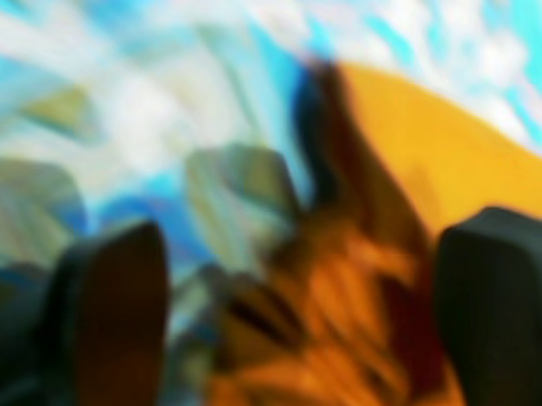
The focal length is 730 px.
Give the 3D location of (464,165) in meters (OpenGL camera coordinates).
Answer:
(0.057, 0.011, -0.210)

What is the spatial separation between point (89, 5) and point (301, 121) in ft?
0.196

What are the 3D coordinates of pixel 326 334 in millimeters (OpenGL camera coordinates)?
(16, -36, -195)

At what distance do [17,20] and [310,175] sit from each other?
8.1cm

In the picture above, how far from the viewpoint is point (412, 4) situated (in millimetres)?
216

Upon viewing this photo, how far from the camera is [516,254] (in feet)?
0.284

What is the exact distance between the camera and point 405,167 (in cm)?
20.4

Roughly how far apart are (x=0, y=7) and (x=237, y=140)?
0.207 ft

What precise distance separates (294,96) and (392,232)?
46mm

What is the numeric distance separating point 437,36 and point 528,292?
149 mm

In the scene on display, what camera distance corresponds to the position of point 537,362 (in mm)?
78

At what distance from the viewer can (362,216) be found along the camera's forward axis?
202mm

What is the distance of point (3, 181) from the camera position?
0.599 feet

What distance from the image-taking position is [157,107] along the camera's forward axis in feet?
0.637

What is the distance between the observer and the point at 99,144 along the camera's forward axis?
0.621ft

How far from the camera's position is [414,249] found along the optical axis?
0.201 metres

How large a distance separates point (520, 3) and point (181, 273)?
0.132 m

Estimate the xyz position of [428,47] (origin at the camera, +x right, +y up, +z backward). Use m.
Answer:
(0.046, 0.045, -0.216)
